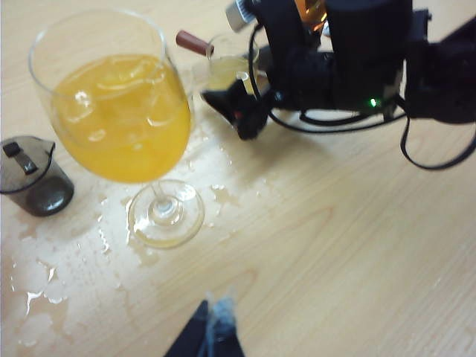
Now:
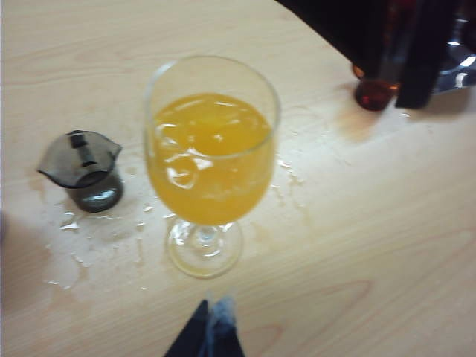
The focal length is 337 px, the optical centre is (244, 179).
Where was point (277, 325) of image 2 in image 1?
[253, 269]
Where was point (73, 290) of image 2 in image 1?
[46, 292]
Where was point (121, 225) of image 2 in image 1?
[79, 221]
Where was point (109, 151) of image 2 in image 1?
[45, 150]
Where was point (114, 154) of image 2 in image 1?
[50, 151]
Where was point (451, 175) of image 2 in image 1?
hidden
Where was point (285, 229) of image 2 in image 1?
[241, 183]
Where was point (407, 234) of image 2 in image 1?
[357, 157]
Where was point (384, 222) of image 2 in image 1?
[333, 152]
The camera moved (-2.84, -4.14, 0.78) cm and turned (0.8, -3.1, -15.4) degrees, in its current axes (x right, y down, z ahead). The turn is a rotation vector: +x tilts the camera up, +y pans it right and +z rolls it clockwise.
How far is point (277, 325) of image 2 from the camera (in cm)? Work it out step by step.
Same point in image 1: (253, 269)
Lens distortion: small
Without the rotation = (253, 269) rotated by (-0.8, 3.1, 15.4) degrees = (246, 276)
Disparity in y = 276 - 325 = -49 px
Pixels from centre = 276 - 179 = 97 px
Depth = (focal length · move down - pixels from centre · move ahead) / disparity = (337 · (-4.14) - 97 · 0.78) / (-49) = (-1395.18 - 75.66) / (-49) = -1470.84 / (-49) = 30.0 cm
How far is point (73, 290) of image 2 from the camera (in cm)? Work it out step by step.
Same point in image 1: (46, 292)
Lens distortion: small
Without the rotation = (46, 292) rotated by (-0.8, 3.1, 15.4) degrees = (46, 241)
Disparity in y = 241 - 290 = -49 px
Pixels from centre = 241 - 179 = 62 px
Depth = (focal length · move down - pixels from centre · move ahead) / disparity = (337 · (-4.14) - 62 · 0.78) / (-49) = (-1395.18 - 48.36) / (-49) = -1443.54 / (-49) = 29.5 cm
